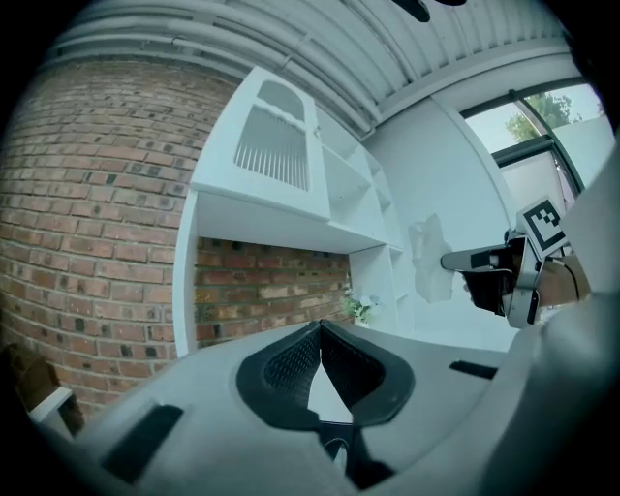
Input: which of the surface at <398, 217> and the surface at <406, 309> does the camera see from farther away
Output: surface at <398, 217>
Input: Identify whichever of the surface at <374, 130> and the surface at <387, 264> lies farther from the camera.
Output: surface at <374, 130>
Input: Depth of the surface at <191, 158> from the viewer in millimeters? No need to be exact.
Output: 415
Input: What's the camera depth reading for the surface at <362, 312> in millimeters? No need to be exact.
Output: 485
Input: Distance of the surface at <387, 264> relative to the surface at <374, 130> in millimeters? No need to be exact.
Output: 1406
